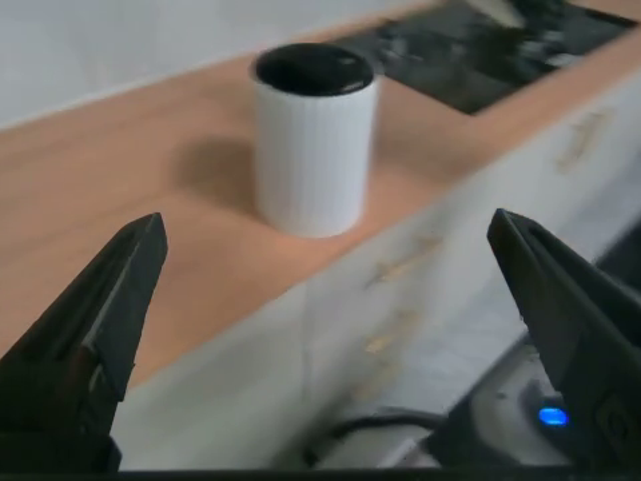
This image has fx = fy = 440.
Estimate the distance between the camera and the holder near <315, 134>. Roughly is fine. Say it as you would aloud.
Four hundred sixty-seven millimetres

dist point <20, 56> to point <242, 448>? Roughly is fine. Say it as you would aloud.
Eight hundred seventeen millimetres

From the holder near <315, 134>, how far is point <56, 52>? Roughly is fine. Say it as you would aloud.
Five hundred seventy-one millimetres

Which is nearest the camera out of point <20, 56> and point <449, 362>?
Point <20, 56>

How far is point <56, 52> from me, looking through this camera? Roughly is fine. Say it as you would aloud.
Seven hundred thirty-one millimetres

